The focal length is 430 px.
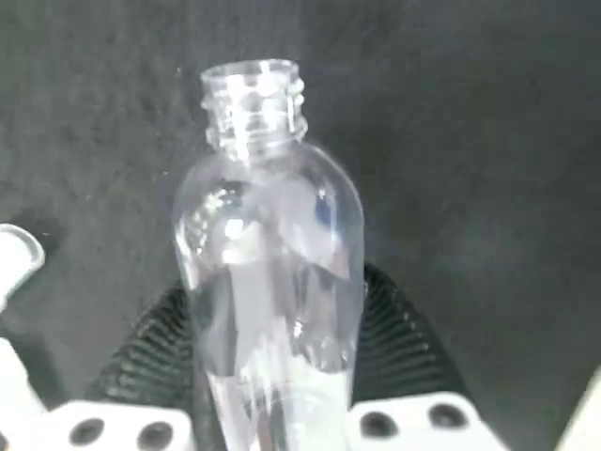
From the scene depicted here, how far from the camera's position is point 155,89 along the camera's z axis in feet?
0.386

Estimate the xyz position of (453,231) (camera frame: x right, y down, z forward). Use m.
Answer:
(0.049, 0.003, 0.133)

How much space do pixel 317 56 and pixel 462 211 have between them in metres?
0.063

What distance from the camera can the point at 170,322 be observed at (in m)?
0.106

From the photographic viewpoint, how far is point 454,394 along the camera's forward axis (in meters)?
0.083

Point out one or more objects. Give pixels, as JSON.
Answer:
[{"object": "clear bottle", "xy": [273, 264]}]

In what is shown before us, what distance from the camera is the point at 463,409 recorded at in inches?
3.11

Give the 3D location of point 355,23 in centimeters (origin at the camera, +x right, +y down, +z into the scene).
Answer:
(1.5, -4.8, 10.4)

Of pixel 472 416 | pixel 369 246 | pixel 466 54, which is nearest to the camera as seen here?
pixel 472 416

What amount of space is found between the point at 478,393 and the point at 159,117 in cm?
15.4

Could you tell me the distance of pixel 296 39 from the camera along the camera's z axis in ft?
0.353

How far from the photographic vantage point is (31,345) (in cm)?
17.3

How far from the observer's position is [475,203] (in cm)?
12.7

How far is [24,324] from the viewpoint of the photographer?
0.167m

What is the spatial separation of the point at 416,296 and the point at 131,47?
11.6 cm

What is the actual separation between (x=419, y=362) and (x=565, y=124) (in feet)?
0.246

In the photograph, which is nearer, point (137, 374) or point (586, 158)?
point (137, 374)

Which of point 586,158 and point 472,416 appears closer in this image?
point 472,416
